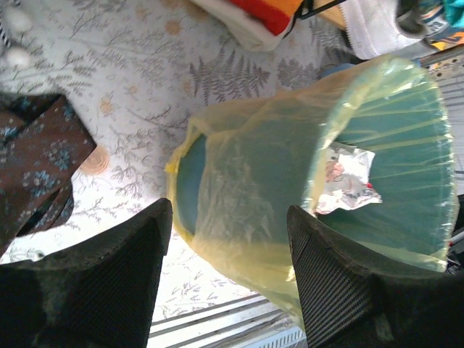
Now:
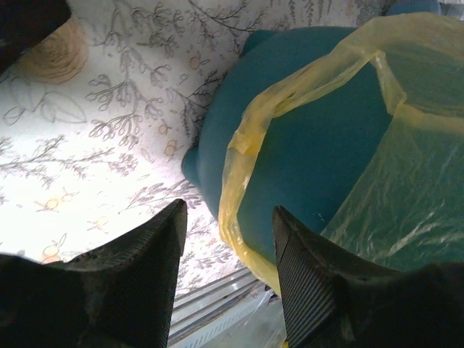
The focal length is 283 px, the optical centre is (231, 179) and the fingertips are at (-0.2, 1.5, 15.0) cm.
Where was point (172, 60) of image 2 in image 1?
[152, 152]
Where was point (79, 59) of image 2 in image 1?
[106, 162]
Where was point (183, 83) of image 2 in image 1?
[162, 161]
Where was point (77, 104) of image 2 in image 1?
[107, 181]
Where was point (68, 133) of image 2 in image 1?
[105, 195]
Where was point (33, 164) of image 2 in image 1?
[91, 211]
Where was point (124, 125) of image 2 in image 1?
[132, 188]
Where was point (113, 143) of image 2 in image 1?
[128, 198]
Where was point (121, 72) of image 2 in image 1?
[126, 163]
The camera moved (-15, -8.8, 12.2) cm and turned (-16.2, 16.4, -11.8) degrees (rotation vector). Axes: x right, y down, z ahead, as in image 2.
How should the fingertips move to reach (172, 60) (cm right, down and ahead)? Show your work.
Same point in image 1: (152, 152)
Lens distortion: small
Without the rotation = (152, 152) rotated by (16.2, -16.4, 11.8) degrees = (61, 27)
Disparity in x = 61 - 172 = -111 px
Pixels from centre = 61 - 231 = -170 px
Depth = (focal length * move right - pixels from centre * move ahead) / disparity = (283 * (-15) - (-170) * 12.2) / (-111) = (-4245 - (-2074)) / (-111) = -2171 / (-111) = 19.6 cm
Right of the camera = (x - centre x) * depth / focal length = (172 - 231) * 19.6 / 283 = -4.1 cm
Down from the camera = (y - centre y) * depth / focal length = (60 - 179) * 19.6 / 283 = -8.2 cm
Offset = (right, down, depth) - fingertips = (-4.1, -8.2, 19.6) - (-0.2, 1.5, 15.0) = (-3.9, -9.7, 4.6) cm
Between the fingers? no
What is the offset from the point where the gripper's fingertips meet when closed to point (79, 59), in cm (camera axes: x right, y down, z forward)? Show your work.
Same point in image 1: (106, 162)
Lens distortion: small
Without the rotation = (106, 162) rotated by (16.2, -16.4, 11.8) degrees = (-7, 22)
Disparity in x = -7 - 79 = -86 px
Pixels from centre = -7 - 231 = -238 px
Depth = (focal length * move right - pixels from centre * move ahead) / disparity = (283 * (-15) - (-238) * 12.2) / (-86) = (-4245 - (-2903.6)) / (-86) = -1341.4 / (-86) = 15.6 cm
Right of the camera = (x - centre x) * depth / focal length = (79 - 231) * 15.6 / 283 = -8.4 cm
Down from the camera = (y - centre y) * depth / focal length = (59 - 179) * 15.6 / 283 = -6.6 cm
Offset = (right, down, depth) - fingertips = (-8.4, -6.6, 15.6) - (-0.2, 1.5, 15.0) = (-8.2, -8.1, 0.6) cm
Between the fingers? no
